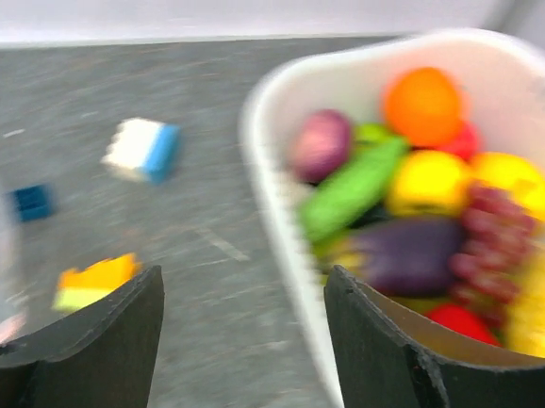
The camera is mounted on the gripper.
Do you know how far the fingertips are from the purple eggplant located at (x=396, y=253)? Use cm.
19.9 cm
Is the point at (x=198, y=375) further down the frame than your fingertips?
yes
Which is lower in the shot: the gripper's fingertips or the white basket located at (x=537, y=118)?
the gripper's fingertips
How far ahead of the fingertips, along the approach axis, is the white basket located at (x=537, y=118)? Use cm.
23.0 cm
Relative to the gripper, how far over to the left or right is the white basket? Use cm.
right by 26.6 cm
